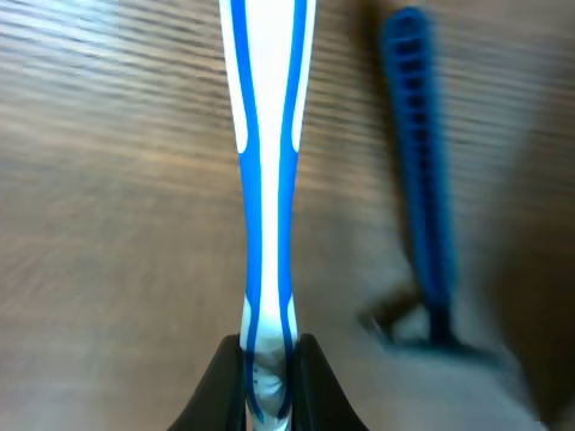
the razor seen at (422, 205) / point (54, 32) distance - 0.113 metres
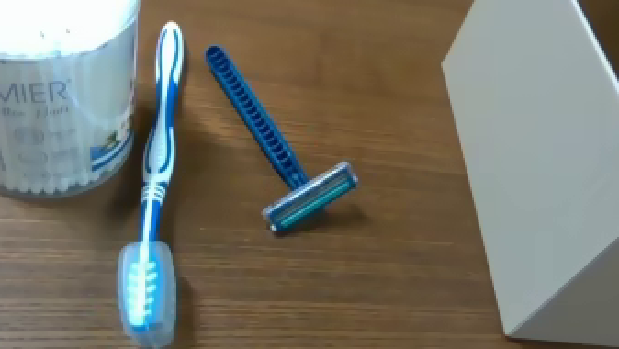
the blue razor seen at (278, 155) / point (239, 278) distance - 0.066 metres
